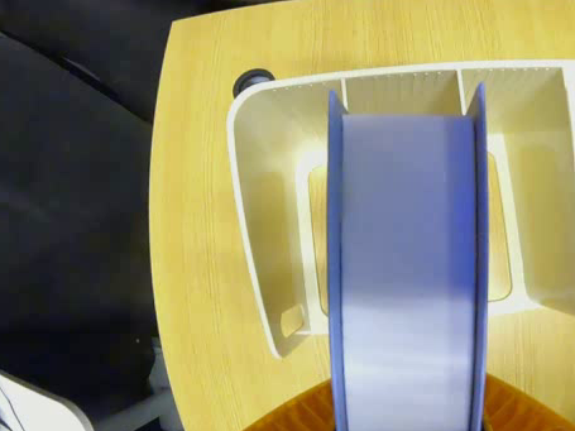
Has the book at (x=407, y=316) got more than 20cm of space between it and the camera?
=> nope
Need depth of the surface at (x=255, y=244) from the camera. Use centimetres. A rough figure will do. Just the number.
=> 29
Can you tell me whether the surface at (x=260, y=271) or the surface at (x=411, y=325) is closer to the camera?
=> surface at (x=411, y=325)
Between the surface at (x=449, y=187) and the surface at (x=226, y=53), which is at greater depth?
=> surface at (x=226, y=53)
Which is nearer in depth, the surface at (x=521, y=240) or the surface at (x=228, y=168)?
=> surface at (x=521, y=240)
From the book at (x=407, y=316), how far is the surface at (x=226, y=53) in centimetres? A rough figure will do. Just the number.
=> 47
